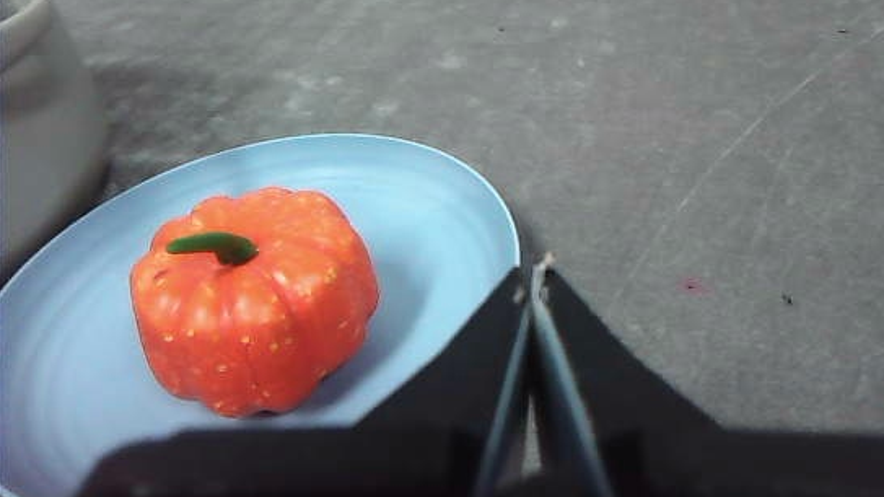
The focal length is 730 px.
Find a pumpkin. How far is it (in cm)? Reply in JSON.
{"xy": [253, 300], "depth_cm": 23.1}
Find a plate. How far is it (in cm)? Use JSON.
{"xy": [437, 214], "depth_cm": 33.5}
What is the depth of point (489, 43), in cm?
49.6
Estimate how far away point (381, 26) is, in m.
0.53
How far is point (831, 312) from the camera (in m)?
0.28
